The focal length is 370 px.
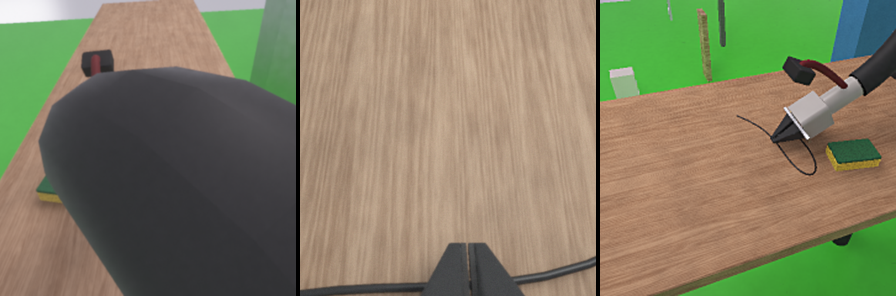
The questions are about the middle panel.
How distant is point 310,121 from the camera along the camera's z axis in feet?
0.58

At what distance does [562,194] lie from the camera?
0.17 m

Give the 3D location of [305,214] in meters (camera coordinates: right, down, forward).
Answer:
(-0.062, 0.029, 0.159)

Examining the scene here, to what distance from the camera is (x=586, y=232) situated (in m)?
0.17

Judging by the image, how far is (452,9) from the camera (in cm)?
21.3

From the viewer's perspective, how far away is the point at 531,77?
7.75 inches

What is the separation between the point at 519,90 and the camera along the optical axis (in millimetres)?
193

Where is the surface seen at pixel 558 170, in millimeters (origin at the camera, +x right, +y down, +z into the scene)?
(52, 11, 176)

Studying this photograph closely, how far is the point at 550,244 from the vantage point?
16.2 centimetres

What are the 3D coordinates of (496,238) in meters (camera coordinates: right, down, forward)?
(0.021, 0.039, 0.161)

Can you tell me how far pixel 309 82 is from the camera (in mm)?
186

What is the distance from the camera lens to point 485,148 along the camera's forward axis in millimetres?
178
